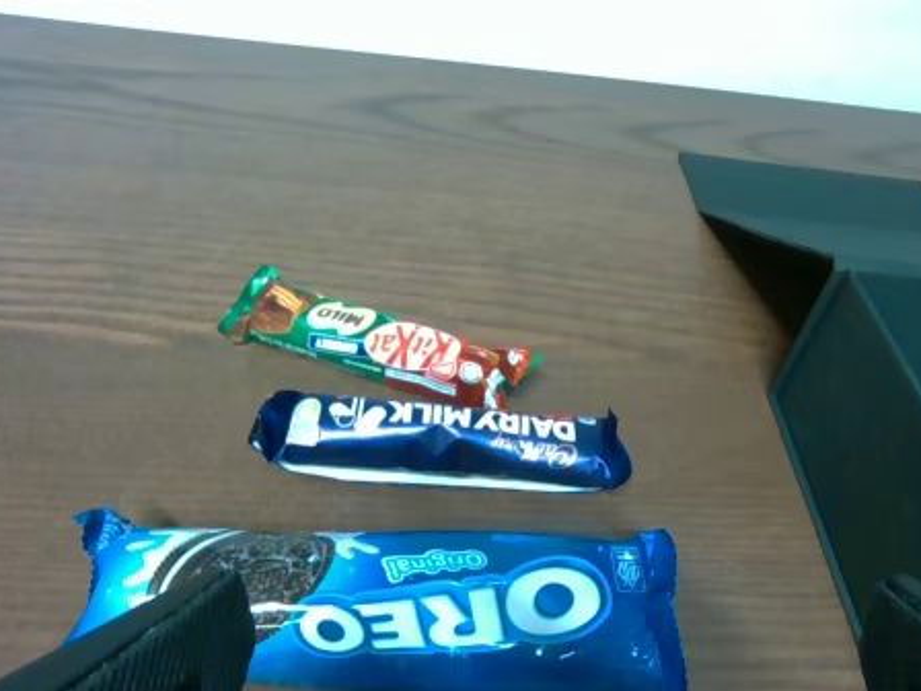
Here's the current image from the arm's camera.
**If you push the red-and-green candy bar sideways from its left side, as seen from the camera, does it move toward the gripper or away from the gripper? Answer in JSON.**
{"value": "toward the gripper"}

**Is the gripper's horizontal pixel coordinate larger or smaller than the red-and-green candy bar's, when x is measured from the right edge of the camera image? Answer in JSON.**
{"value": "smaller"}

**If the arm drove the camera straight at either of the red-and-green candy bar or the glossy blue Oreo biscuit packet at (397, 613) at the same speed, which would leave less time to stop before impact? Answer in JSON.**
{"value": "the glossy blue Oreo biscuit packet"}

